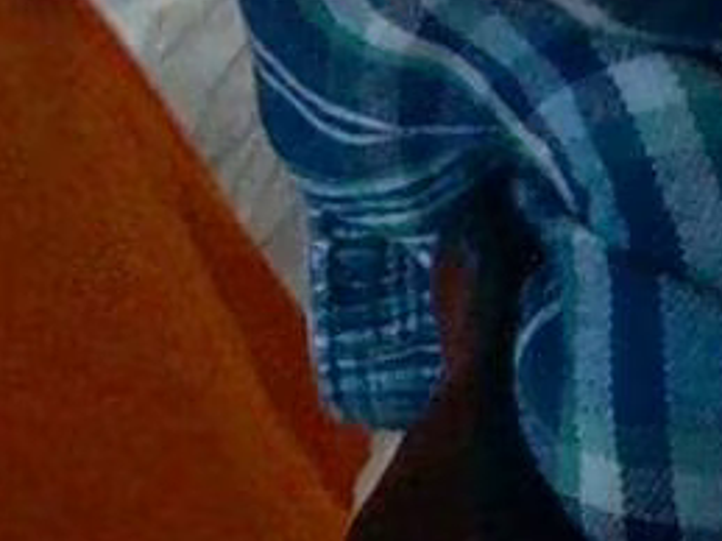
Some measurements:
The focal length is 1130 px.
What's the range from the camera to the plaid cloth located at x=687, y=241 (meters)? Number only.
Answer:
0.056
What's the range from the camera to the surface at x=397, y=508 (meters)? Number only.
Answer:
0.064
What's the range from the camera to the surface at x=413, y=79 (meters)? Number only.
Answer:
0.077
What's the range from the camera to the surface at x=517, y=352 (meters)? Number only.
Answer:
0.064
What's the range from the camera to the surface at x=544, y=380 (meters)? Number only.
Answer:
0.060
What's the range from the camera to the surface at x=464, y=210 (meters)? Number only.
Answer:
0.084
